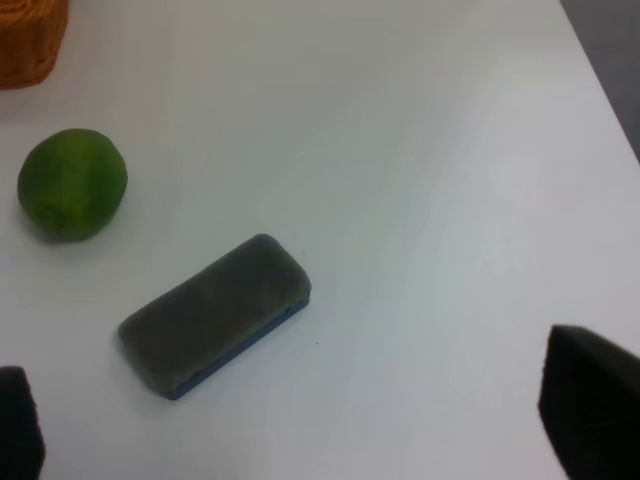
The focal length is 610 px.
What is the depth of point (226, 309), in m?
0.334
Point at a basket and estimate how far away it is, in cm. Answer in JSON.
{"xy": [30, 40], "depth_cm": 41.8}
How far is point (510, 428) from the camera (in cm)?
31.3
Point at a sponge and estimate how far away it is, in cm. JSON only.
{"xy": [214, 313], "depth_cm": 33.2}
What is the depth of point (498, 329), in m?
0.347
